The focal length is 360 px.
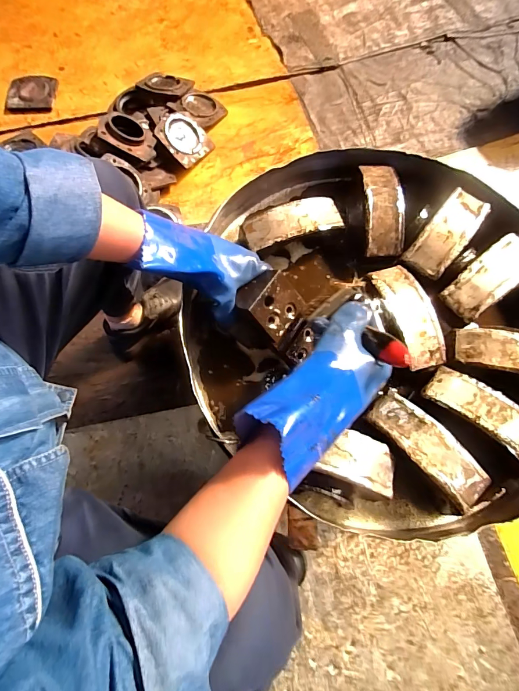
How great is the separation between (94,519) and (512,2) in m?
2.23

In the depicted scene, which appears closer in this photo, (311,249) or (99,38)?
(311,249)

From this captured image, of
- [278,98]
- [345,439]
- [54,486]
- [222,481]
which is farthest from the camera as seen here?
[278,98]

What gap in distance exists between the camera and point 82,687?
0.597ft

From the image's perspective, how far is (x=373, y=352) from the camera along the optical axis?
37.6 cm

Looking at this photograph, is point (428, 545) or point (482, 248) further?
point (428, 545)

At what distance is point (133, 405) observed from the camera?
0.82 metres

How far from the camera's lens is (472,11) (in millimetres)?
1437

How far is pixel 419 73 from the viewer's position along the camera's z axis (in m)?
1.27

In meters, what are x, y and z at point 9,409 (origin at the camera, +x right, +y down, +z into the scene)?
(-0.186, 0.046, 0.248)

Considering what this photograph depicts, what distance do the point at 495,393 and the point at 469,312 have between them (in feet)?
0.40

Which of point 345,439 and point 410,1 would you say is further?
point 410,1

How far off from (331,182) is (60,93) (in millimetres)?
1157

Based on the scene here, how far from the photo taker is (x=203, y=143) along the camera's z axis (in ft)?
3.49

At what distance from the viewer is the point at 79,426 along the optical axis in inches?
31.26

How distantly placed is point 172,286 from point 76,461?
1.488ft

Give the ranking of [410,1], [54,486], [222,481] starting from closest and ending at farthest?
[54,486] < [222,481] < [410,1]

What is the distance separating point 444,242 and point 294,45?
120.0 cm

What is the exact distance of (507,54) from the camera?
4.433ft

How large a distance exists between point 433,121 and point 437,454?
117.2 cm

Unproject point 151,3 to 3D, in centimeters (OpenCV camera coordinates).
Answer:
(-44.9, -139.5, 137.3)

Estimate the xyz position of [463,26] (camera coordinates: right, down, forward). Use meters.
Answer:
(0.753, -1.208, 1.387)

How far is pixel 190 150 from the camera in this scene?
3.417 feet
